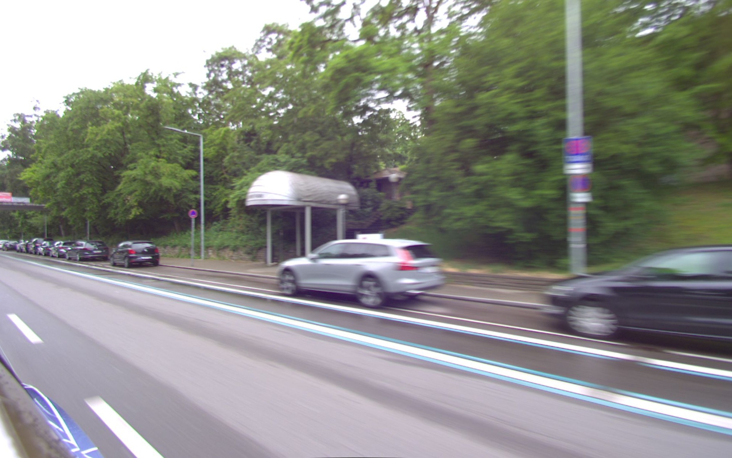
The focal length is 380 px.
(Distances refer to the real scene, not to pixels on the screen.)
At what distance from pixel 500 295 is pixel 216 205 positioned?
86.8 ft

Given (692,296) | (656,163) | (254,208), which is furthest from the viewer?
(254,208)

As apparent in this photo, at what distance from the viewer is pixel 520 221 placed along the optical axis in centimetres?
1055

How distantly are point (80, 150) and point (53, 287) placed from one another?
23.8 meters

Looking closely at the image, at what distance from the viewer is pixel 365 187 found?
1177 inches

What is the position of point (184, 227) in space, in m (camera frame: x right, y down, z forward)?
(-17.26, -0.03, 37.31)

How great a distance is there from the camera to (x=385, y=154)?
78.3 feet

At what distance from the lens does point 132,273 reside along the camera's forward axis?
60.4 feet

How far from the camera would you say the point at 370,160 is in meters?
24.5

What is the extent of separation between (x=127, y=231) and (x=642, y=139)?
4094cm

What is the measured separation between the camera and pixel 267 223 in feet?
67.8

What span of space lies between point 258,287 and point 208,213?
70.3 feet

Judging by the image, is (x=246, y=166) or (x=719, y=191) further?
(x=246, y=166)

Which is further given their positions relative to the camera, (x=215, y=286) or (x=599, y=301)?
(x=215, y=286)

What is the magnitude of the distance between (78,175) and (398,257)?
109 feet

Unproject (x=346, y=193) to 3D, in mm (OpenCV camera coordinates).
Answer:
(-713, -1701, 19571)

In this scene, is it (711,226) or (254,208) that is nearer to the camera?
(711,226)

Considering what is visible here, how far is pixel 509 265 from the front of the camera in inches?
481

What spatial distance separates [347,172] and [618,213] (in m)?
16.8

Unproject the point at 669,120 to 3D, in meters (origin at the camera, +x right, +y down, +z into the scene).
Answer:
(8.98, -3.04, 11.05)

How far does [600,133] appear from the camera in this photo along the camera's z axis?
942 centimetres

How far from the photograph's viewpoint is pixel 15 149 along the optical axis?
147 feet

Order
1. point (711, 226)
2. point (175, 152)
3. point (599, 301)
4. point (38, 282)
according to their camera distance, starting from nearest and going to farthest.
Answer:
1. point (599, 301)
2. point (711, 226)
3. point (38, 282)
4. point (175, 152)
